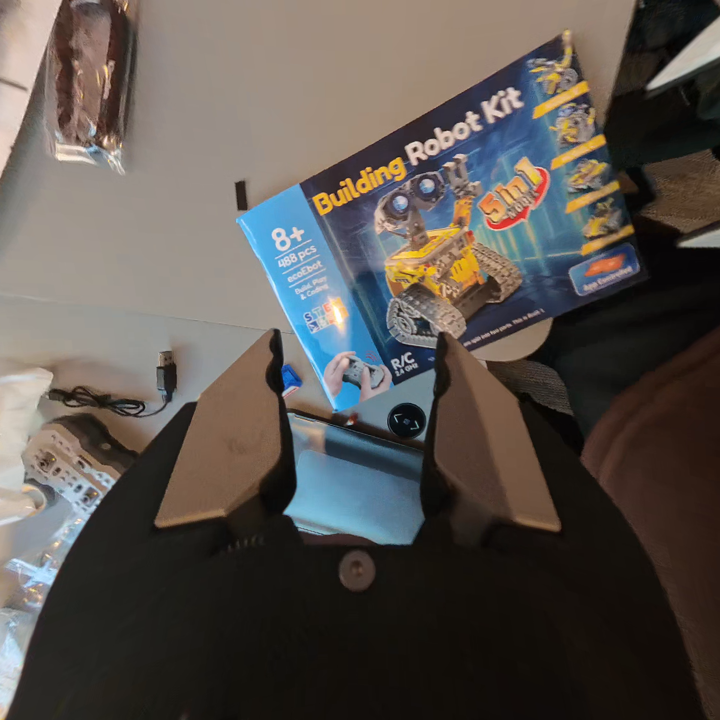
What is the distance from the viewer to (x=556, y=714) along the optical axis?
37 millimetres

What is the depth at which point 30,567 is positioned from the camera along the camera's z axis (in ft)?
1.022

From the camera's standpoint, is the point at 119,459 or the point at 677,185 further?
the point at 677,185

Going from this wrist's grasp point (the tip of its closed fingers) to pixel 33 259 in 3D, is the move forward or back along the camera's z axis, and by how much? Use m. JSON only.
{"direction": "forward", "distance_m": 0.039}

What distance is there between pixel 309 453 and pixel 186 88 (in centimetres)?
26.6

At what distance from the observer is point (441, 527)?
0.059 meters

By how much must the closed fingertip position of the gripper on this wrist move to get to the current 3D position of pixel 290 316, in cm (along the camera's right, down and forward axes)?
(-4.1, -1.1, 2.6)

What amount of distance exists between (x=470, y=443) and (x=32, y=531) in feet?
1.606

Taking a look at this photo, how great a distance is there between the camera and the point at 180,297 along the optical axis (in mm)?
190

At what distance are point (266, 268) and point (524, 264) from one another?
0.145 metres

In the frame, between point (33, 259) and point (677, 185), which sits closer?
point (33, 259)

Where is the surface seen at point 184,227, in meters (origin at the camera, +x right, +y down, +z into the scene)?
(-0.105, -0.080, 0.181)

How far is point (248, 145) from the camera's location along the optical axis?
0.170 meters

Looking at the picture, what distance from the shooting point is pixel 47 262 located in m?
0.191

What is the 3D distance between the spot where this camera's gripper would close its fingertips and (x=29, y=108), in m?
0.227

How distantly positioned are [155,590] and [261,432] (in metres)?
0.036

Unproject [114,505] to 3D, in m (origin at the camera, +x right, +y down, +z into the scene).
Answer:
(-0.051, 0.030, 0.063)

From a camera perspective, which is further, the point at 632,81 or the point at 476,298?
the point at 632,81

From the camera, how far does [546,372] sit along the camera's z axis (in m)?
0.917

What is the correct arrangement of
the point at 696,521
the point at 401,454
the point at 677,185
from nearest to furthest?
the point at 696,521 → the point at 401,454 → the point at 677,185

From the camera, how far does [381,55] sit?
15.7 centimetres

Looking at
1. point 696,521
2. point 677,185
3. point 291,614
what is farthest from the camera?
point 677,185

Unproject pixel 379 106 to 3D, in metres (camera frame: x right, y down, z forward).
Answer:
(0.011, -0.136, 0.162)

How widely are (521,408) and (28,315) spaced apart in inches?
16.29

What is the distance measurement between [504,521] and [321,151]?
0.190 m

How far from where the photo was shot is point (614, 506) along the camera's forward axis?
0.208 ft

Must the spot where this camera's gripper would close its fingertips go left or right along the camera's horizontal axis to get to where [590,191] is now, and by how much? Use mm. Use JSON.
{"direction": "right", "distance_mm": 119}
